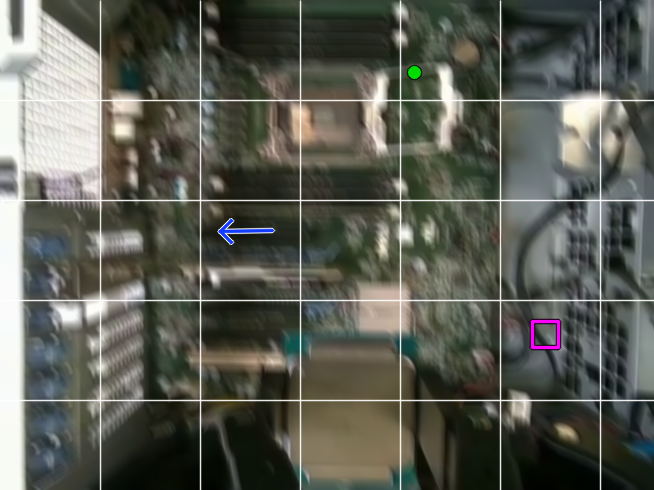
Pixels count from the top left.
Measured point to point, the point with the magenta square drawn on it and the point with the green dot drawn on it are 24.6 cm apart.
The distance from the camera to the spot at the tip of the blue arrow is 36.9 cm.
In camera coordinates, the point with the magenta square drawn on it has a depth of 39.8 cm.
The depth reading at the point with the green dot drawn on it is 37.3 cm.
